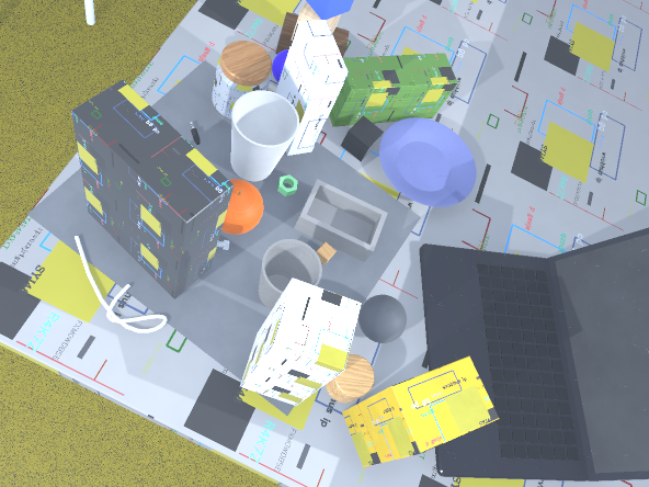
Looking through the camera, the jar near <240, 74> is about eighty centimetres away.
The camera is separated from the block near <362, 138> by eighty-eight centimetres.
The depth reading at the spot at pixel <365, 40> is one hundred two centimetres.
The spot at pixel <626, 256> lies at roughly eighty-four centimetres from the camera.
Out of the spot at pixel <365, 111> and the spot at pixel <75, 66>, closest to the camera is the spot at pixel <365, 111>.
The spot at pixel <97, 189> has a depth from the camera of sixty-seven centimetres.
